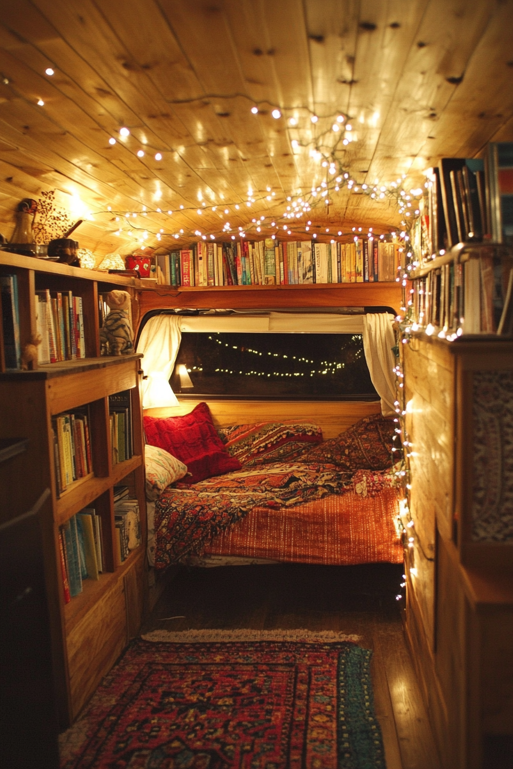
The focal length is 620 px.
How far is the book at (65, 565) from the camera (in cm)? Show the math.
Edges: (59, 528), (68, 602)
True span ≈ 30.4 cm
Apparent span = √((68 - 59)² + (602 - 528)²) = 75 px
Depth = focal length · true span / apparent span = 620 · 30.4 / 75 = 251.3 cm
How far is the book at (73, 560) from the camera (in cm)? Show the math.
Edges: (69, 519), (76, 594)
True span ≈ 31.9 cm
Apparent span = √((76 - 69)² + (594 - 519)²) = 75 px
Depth = focal length · true span / apparent span = 620 · 31.9 / 75 = 263.7 cm
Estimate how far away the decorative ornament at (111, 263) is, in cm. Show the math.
Edges: (98, 268), (125, 268)
True span ≈ 17.5 cm
Apparent span = 125 - 98 = 27 px
Depth = focal length · true span / apparent span = 620 · 17.5 / 27 = 401.9 cm
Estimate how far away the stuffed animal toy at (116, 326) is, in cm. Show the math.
Edges: (116, 289), (116, 355)
True span ≈ 34.0 cm
Apparent span = 355 - 289 = 66 px
Depth = focal length · true span / apparent span = 620 · 34.0 / 66 = 319.4 cm
